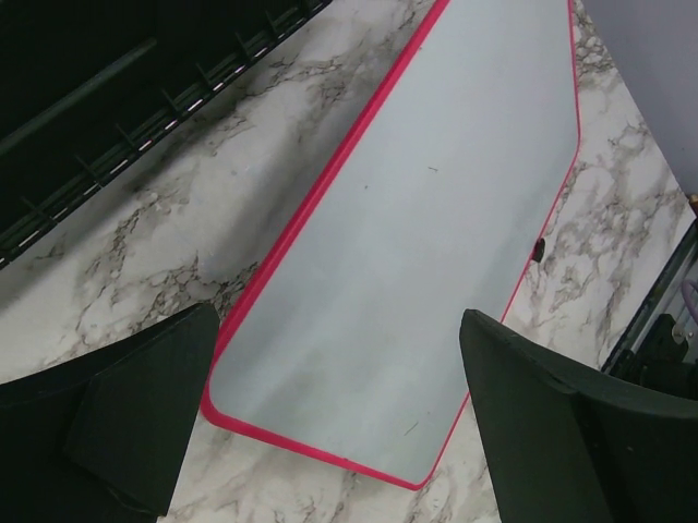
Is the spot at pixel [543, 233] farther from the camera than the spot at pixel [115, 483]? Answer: yes
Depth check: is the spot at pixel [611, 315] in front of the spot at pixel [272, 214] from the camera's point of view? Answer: no
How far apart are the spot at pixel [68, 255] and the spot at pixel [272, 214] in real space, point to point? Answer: 154 mm
